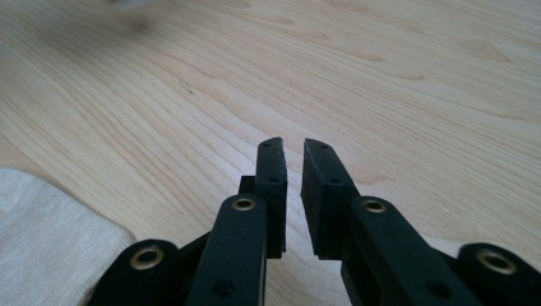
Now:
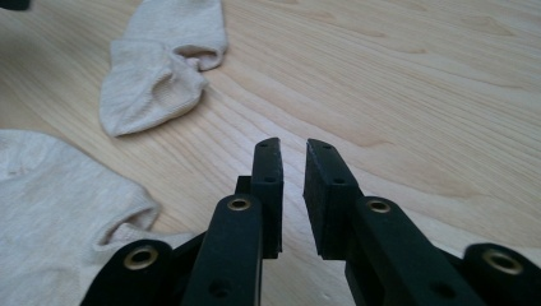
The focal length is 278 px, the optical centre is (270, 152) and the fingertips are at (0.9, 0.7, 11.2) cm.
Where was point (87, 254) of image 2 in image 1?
out of view
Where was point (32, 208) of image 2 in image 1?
[3, 260]
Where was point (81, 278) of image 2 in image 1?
out of view
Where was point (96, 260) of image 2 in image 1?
out of view
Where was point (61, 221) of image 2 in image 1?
[35, 276]
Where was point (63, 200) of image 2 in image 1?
[38, 250]
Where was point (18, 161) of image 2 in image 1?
out of view
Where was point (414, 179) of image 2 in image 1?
[416, 220]
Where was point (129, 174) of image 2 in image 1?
[114, 215]
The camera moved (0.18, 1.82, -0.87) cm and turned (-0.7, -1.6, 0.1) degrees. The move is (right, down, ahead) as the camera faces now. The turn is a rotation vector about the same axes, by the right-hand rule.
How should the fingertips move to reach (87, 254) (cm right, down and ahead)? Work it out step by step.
Same point in image 1: out of view, so can't triangulate
Depth ≈ 11.6 cm
Right of the camera = (x - centre x) × depth / focal length = (87 - 270) × 11.6 / 278 = -7.6 cm
Down from the camera = (y - centre y) × depth / focal length = (254 - 152) × 11.6 / 278 = 4.3 cm
From the fingertips = (right, down, depth) - fingertips = (-7.6, 4.3, 11.6) - (0.9, 0.7, 11.2) = (-8.5, 3.6, 0.4) cm
If I closed now, would that point be between the fingertips? no
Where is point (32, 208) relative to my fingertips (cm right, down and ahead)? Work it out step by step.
Same point in image 1: (3, 260)
Lens distortion: small
Without the rotation = (3, 260) rotated by (0.7, 1.6, -0.1) degrees = (19, 254)
Shift in y = 254 - 208 = 46 px
Pixels from centre = 254 - 152 = 102 px
Depth = (focal length × move down - pixels from centre × move ahead) / shift = (278 × 1.82 - 102 × (-0.87)) / 46 = (505.96 - (-88.74)) / 46 = 594.7 / 46 = 12.9 cm
Right of the camera = (x - centre x) × depth / focal length = (32 - 270) × 12.9 / 278 = -11.0 cm
Down from the camera = (y - centre y) × depth / focal length = (208 - 152) × 12.9 / 278 = 2.6 cm
From the fingertips = (right, down, depth) - fingertips = (-11.0, 2.6, 12.9) - (0.9, 0.7, 11.2) = (-11.9, 1.9, 1.7) cm
If I closed now, would that point be between the fingertips? no
